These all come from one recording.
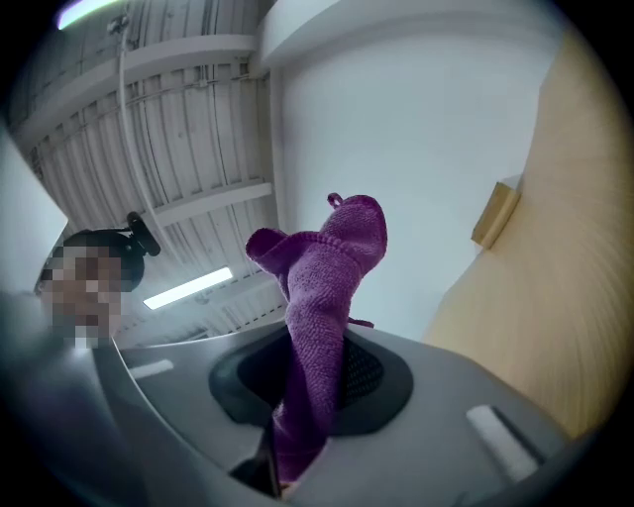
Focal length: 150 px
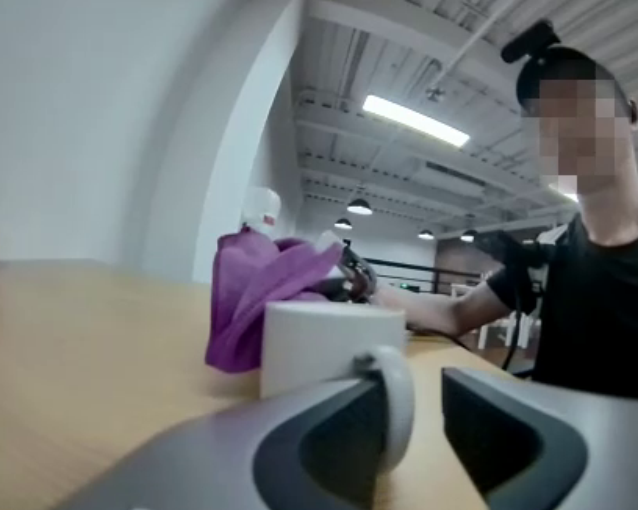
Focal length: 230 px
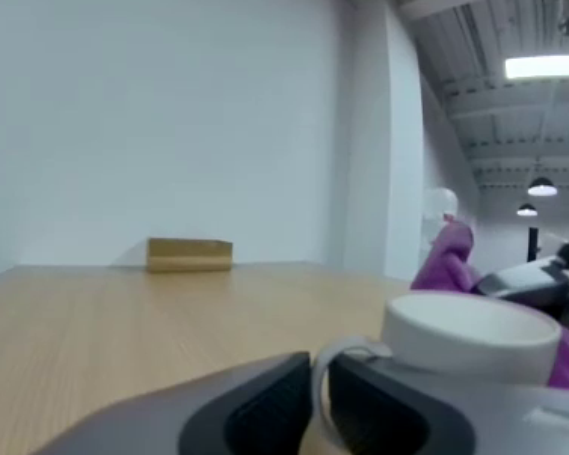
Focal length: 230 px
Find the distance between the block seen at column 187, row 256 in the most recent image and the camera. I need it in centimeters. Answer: 55.9 centimeters.
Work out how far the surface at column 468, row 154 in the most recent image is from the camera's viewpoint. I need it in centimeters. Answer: 302.5 centimeters.
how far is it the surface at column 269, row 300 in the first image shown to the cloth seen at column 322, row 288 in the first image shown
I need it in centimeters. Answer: 343.5 centimeters.
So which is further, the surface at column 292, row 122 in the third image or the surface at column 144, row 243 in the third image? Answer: The surface at column 292, row 122 in the third image.
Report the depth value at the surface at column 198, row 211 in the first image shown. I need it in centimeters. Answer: 127.6 centimeters.
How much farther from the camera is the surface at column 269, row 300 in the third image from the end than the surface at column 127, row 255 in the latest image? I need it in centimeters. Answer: 259.9 centimeters.
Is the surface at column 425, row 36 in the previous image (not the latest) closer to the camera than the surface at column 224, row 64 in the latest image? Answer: No.
